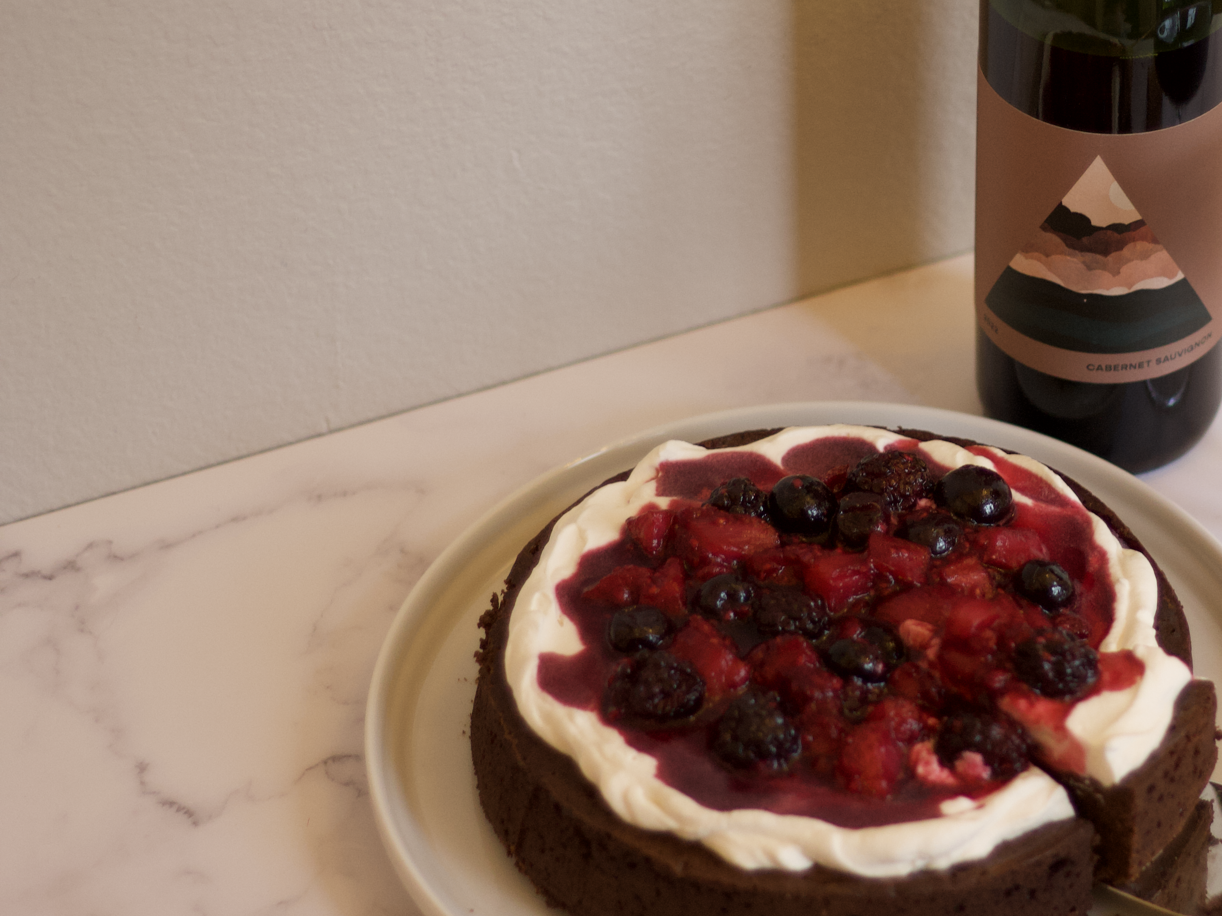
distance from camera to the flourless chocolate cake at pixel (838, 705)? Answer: 28.4 inches or so.
